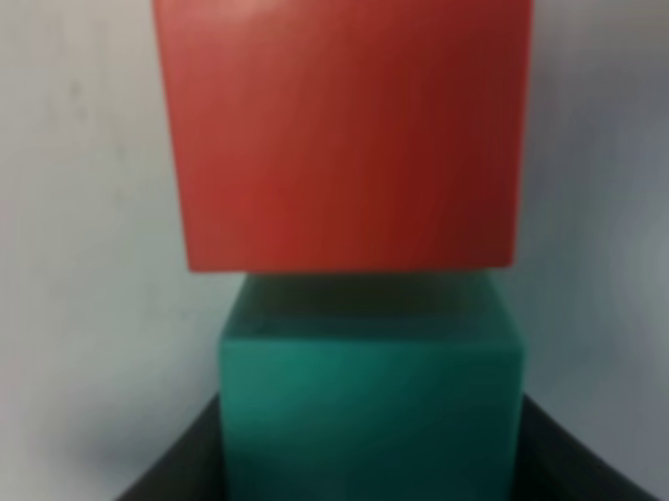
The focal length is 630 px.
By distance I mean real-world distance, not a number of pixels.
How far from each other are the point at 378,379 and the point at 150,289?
0.199ft

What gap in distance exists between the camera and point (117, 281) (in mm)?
134

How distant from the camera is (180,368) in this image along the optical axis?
0.460ft

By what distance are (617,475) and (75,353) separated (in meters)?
0.107

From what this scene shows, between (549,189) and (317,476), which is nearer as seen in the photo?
(317,476)

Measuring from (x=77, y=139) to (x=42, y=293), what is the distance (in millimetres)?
34

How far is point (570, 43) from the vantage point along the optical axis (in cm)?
12.0

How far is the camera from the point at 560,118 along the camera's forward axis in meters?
0.124

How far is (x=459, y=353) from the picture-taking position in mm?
96

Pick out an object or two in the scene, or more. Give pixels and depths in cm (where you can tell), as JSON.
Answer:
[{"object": "red cube", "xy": [345, 137]}, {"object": "teal-green cube", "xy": [368, 408], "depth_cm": 9.9}]

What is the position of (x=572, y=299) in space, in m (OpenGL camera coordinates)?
(0.049, -0.010, -0.134)

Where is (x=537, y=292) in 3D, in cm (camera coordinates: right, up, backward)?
(4.2, -0.9, -13.5)

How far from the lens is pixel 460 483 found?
0.102 m

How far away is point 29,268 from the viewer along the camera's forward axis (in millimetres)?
133

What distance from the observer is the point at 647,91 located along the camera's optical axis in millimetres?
121

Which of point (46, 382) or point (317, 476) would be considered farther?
point (46, 382)

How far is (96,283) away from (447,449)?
0.260 ft
